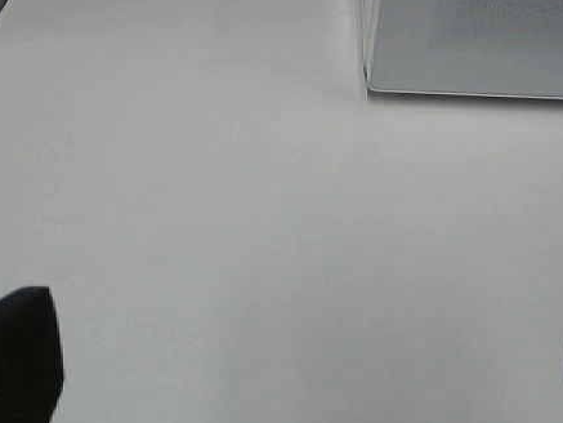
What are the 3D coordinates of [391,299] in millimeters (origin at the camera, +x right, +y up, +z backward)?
(69, -55, -401)

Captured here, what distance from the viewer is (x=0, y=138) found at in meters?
0.500

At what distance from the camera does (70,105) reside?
522mm

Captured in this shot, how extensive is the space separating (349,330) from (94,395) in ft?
0.486

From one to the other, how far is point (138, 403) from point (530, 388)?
21.9 cm

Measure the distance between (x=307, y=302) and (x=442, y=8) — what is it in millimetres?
223

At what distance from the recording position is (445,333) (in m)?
0.385

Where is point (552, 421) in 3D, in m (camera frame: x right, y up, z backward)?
(0.148, -0.114, -0.352)

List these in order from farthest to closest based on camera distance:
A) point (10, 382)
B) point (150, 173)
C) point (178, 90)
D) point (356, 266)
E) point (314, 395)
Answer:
1. point (178, 90)
2. point (150, 173)
3. point (356, 266)
4. point (314, 395)
5. point (10, 382)

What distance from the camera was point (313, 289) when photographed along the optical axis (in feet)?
1.336

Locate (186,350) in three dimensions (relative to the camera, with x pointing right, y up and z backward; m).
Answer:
(-0.055, -0.081, -0.385)

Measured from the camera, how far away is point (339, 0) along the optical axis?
60.5 centimetres

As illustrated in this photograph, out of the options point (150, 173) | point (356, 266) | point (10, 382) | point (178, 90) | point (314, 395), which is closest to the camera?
point (10, 382)

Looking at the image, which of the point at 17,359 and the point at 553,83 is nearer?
the point at 17,359

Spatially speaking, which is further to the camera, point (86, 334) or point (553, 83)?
point (553, 83)

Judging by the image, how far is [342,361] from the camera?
377mm

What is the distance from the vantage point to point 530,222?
43.2cm

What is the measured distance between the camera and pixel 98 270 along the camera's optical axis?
42.1 cm

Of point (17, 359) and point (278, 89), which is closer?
point (17, 359)

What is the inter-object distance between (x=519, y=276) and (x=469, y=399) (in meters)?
0.089

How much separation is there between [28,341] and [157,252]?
1.047 ft

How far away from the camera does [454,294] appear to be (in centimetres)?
40.1

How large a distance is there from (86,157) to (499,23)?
0.318 m
